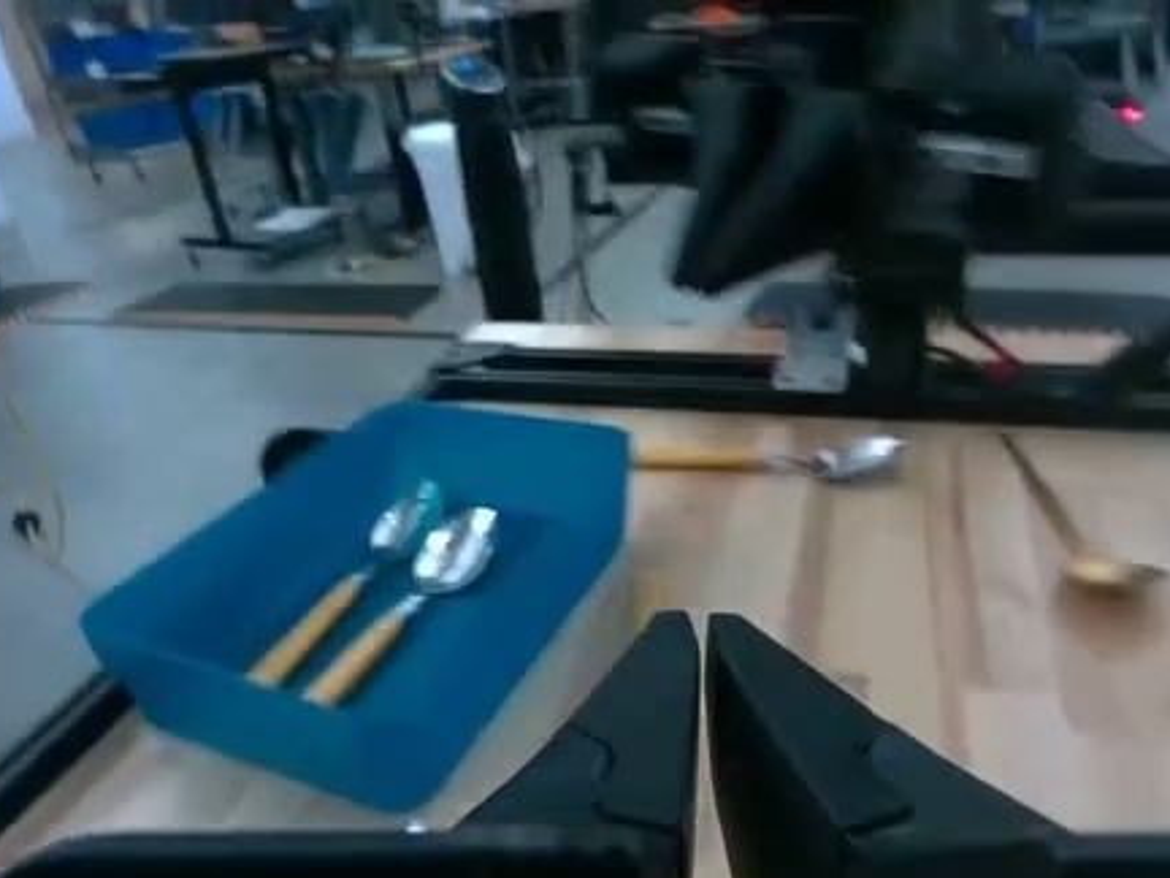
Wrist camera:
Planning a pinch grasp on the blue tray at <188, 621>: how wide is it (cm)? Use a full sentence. The span of the blue tray at <188, 621> from edge to edge is 27.1 centimetres.
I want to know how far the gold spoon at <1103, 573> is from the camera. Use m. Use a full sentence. The gold spoon at <1103, 573> sits 0.456 metres from the camera.
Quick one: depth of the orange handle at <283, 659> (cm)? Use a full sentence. From the viewpoint of this photo, the orange handle at <283, 659> is 45.5 centimetres away.
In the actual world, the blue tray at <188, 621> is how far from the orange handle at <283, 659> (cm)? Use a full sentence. Between the blue tray at <188, 621> and the orange handle at <283, 659>, the distance is 5.4 centimetres.
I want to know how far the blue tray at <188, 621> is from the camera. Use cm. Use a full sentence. The camera sees the blue tray at <188, 621> at a depth of 45.7 centimetres.
